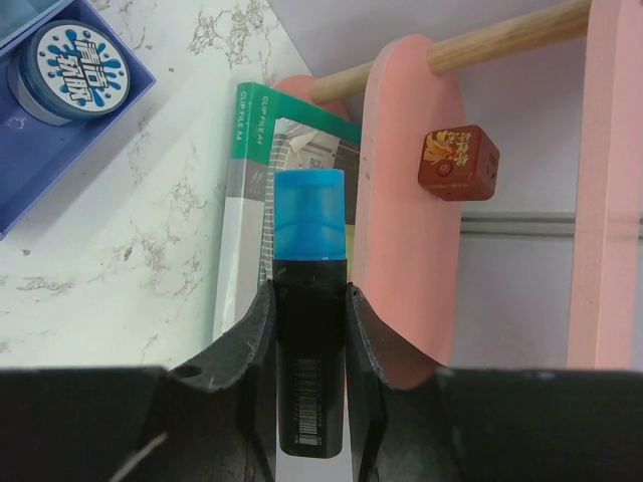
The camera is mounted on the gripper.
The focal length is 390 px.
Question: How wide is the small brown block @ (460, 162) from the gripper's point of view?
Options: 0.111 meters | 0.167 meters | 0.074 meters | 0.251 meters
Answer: 0.074 meters

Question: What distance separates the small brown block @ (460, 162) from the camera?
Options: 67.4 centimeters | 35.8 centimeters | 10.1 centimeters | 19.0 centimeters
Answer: 35.8 centimeters

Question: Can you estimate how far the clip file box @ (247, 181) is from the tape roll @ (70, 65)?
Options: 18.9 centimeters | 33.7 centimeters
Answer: 18.9 centimeters

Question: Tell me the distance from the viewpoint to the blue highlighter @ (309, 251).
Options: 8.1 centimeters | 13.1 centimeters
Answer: 13.1 centimeters

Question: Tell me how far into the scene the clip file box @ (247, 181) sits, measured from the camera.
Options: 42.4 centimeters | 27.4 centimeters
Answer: 42.4 centimeters

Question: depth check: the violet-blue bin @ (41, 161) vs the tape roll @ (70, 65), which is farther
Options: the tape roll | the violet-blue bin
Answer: the violet-blue bin

